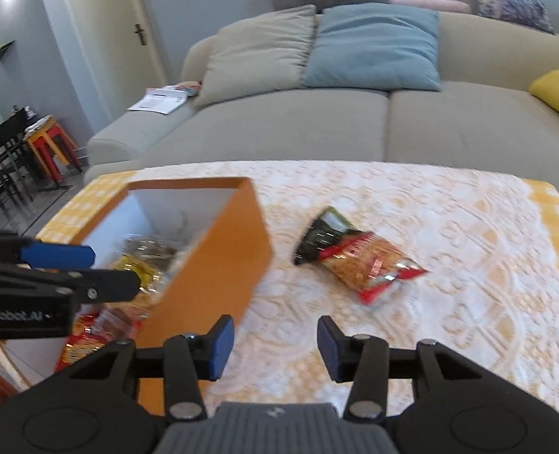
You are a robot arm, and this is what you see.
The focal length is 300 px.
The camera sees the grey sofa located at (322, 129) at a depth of 68.5 centimetres.
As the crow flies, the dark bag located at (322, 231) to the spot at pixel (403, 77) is 67.2 centimetres.
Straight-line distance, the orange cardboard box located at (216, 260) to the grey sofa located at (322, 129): 50.9 centimetres.
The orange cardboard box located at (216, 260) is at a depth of 27.5 centimetres.
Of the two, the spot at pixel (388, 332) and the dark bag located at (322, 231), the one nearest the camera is the spot at pixel (388, 332).
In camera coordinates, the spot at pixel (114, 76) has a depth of 222.6 centimetres.
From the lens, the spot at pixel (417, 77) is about 75.2 centimetres away.
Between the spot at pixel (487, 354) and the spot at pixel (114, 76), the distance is 300.8 centimetres.
